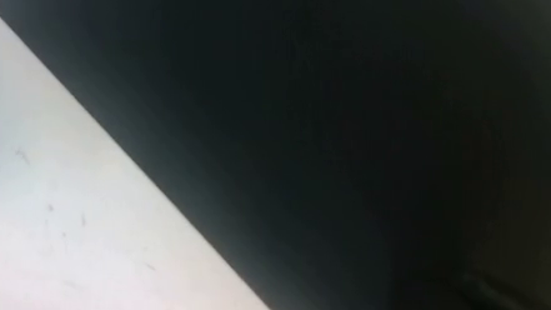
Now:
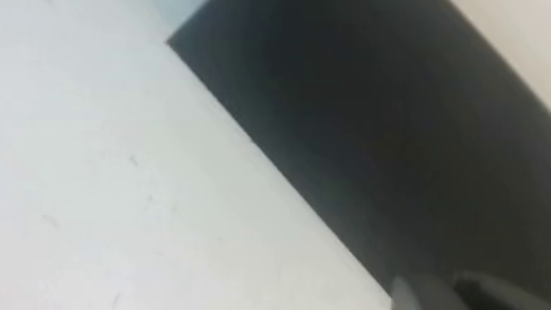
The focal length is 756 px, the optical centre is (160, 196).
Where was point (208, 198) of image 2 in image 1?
[112, 206]
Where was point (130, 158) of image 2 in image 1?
[4, 148]
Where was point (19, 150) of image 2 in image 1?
out of view
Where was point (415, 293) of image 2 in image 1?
on the gripper
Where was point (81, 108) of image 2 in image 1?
out of view
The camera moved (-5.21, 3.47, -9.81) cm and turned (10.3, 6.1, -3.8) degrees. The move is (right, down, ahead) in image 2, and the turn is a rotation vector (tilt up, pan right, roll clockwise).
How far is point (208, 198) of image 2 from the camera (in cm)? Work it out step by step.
Match in image 1: (112, 206)
Lens distortion: small
With the camera's turn undone = (112, 206) rotated by (-10.3, -6.1, 3.8) degrees = (23, 339)
Parallax in x = 23 - 208 = -185 px
Pixels from centre = 23 - 160 = -137 px
Depth = (focal length · move right - pixels from centre · move ahead) / parallax = (756 · (-5.21) - (-137) · (-9.81)) / (-185) = (-3938.76 - 1343.97) / (-185) = -5282.73 / (-185) = 28.6 cm
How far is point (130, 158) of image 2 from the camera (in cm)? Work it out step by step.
Match in image 1: (4, 148)
Lens distortion: small
With the camera's turn undone = (4, 148) rotated by (-10.3, -6.1, 3.8) degrees = (-84, 272)
Parallax in x = -84 - 130 = -214 px
Pixels from centre = -84 - 160 = -244 px
Depth = (focal length · move right - pixels from centre · move ahead) / parallax = (756 · (-5.21) - (-244) · (-9.81)) / (-214) = (-3938.76 - 2393.64) / (-214) = -6332.4 / (-214) = 29.6 cm
